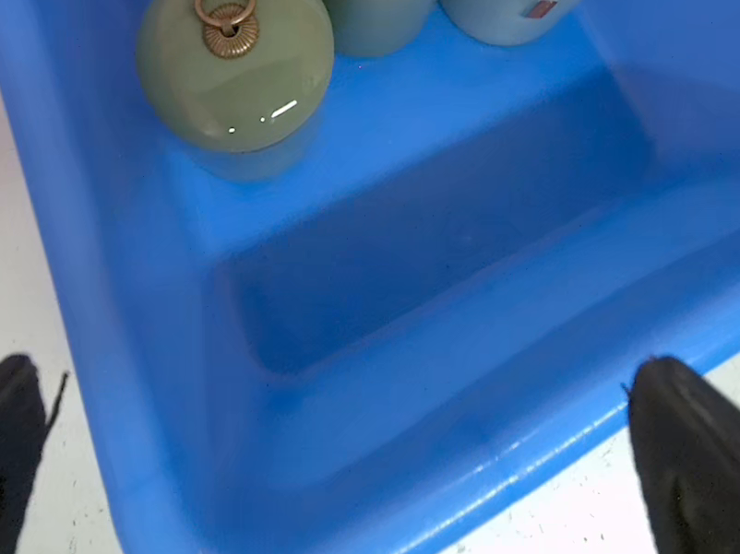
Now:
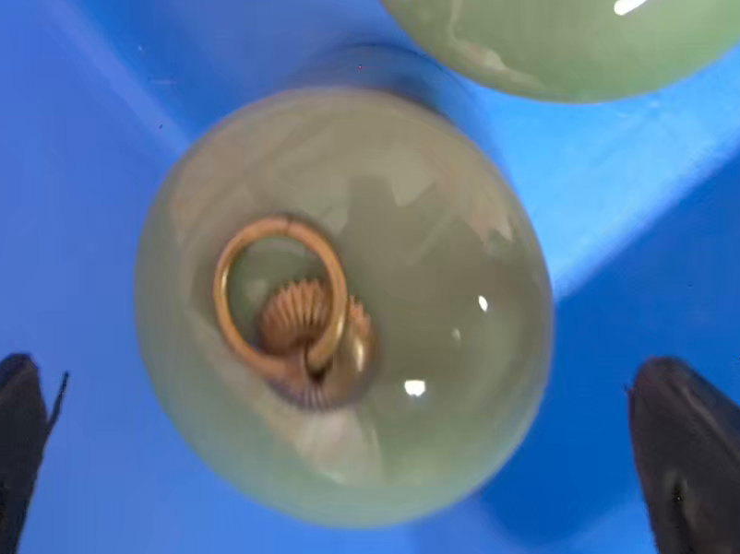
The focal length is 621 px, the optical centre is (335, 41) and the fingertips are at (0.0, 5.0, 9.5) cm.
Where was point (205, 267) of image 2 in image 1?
out of view
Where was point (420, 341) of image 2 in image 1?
[276, 48]
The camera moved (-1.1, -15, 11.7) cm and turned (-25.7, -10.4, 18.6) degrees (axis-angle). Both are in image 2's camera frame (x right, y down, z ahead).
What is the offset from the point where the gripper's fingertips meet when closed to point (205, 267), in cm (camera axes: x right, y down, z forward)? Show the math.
Same point in image 1: out of view, so can't triangulate
Depth: about 10.9 cm
Right of the camera: about -2.3 cm
Down from the camera: about 3.7 cm
From the fingertips = (right, down, depth) - fingertips = (-2.3, 3.7, 10.9) - (0.0, 5.0, 9.5) = (-2.3, -1.3, 1.4) cm
If I closed now, would that point be between the fingertips? no
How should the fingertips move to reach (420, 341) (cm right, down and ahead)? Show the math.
Same point in image 1: (276, 48)
Lens distortion: small
Corrected for the turn = (276, 48) rotated by (25.7, 10.4, -18.6) degrees = (346, -243)
Disparity in y = -243 - 341 = -584 px
Pixels from centre = -243 - 41 = -284 px
Depth = (focal length * move down - pixels from centre * move ahead) / disparity = (621 * (-15) - (-284) * 11.7) / (-584) = (-9315 - (-3322.8)) / (-584) = -5992.2 / (-584) = 10.3 cm
Right of the camera: about 1.4 cm
Down from the camera: about 4.7 cm
From the fingertips = (right, down, depth) - fingertips = (1.4, 4.7, 10.3) - (0.0, 5.0, 9.5) = (1.4, -0.3, 0.8) cm
If I closed now, would that point be between the fingertips? maybe
